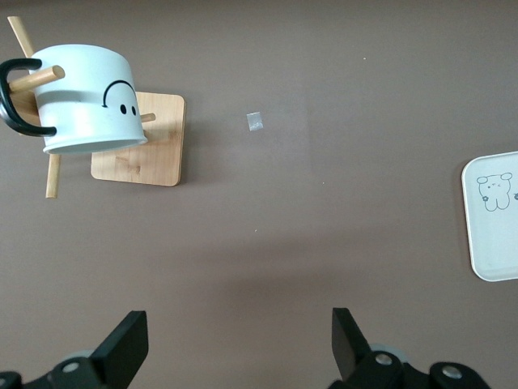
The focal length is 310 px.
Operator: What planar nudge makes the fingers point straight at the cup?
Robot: left by 5.6in; up by 5.0in
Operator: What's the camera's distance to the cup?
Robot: 10.9in
